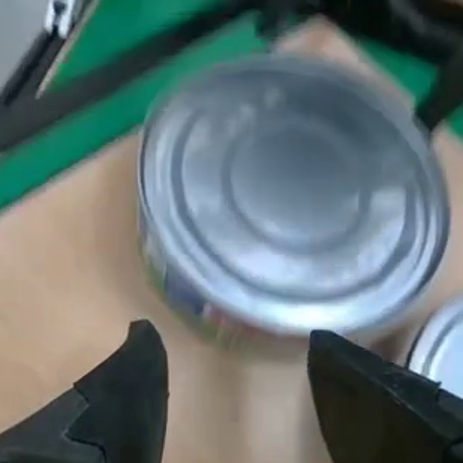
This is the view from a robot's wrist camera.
How wide is the silver tin at x=295, y=209, for grasping purposes, in centimeters? Digits only.
8.2
